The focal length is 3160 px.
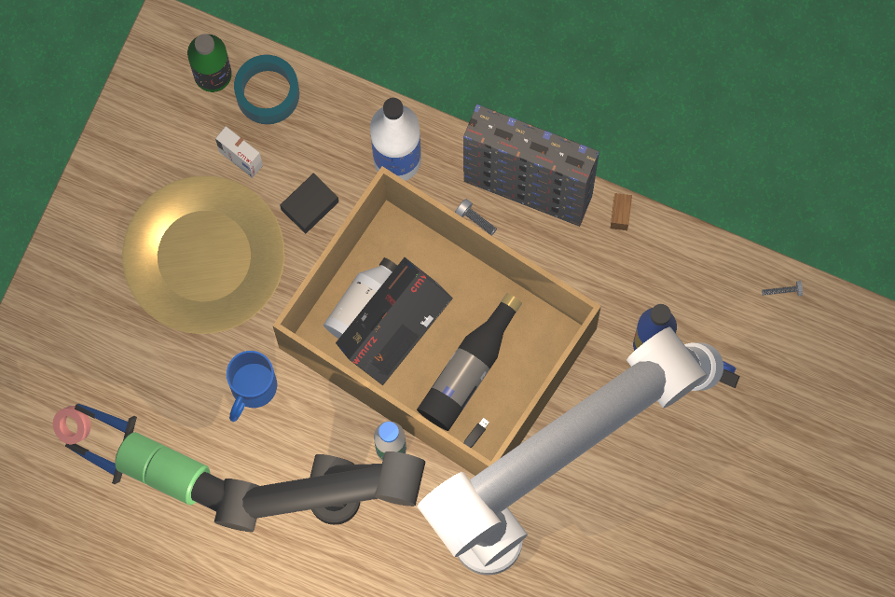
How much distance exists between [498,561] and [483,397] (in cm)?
26.4

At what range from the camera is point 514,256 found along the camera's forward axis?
481.7cm

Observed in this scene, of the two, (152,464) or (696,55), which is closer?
(152,464)

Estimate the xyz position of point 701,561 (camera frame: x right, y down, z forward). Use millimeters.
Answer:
(393, 406, 4886)

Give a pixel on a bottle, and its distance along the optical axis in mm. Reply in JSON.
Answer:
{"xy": [396, 139], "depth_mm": 4813}

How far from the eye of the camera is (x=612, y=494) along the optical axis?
16.104 feet

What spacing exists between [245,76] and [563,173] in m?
0.595

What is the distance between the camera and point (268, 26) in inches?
229.40

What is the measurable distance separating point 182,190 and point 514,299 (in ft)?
1.829

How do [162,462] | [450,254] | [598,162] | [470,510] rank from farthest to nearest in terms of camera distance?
[598,162]
[450,254]
[162,462]
[470,510]

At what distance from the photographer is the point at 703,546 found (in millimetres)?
4890

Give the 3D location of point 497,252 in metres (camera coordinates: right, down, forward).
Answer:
(0.077, -0.071, 4.860)

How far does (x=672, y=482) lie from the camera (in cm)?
491.2

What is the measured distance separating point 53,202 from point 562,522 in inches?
37.54

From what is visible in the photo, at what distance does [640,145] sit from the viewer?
5.774 m

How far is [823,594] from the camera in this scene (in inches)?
191.86

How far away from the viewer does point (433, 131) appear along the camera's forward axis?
5.036m

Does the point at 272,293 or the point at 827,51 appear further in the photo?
the point at 827,51
